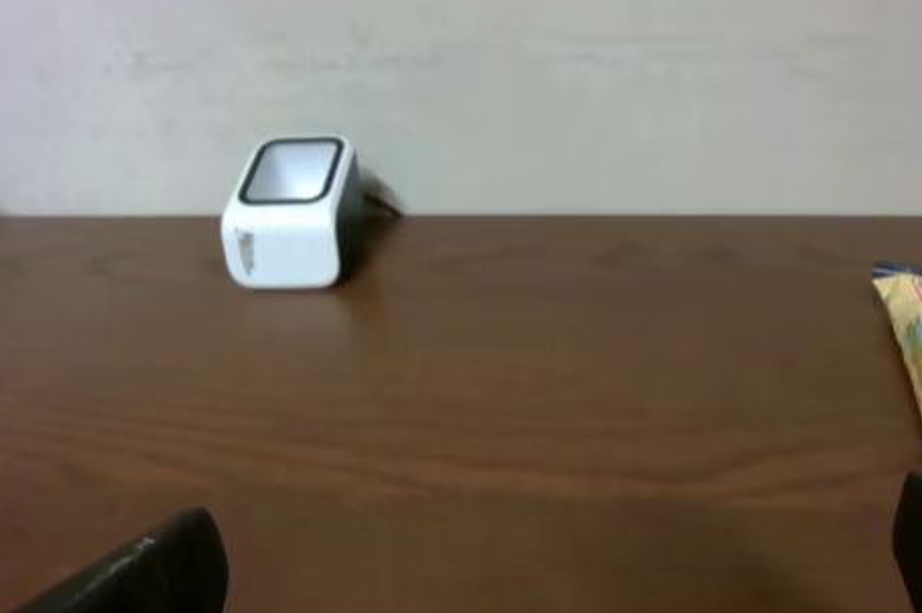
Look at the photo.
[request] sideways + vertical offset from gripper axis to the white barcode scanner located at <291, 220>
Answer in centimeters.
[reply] left by 18.6 cm, then down by 7.0 cm
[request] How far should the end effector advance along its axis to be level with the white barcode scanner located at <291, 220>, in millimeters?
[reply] 396 mm
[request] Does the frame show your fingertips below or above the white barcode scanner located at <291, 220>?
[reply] below
